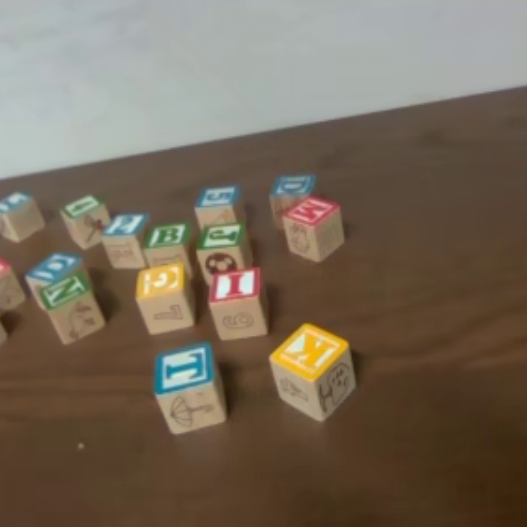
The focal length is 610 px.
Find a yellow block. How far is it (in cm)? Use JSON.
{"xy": [314, 348], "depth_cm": 30.2}
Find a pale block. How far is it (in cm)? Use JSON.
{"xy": [314, 228], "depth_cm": 40.1}
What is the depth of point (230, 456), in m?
0.294
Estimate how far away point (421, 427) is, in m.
0.287
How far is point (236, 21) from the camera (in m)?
0.565
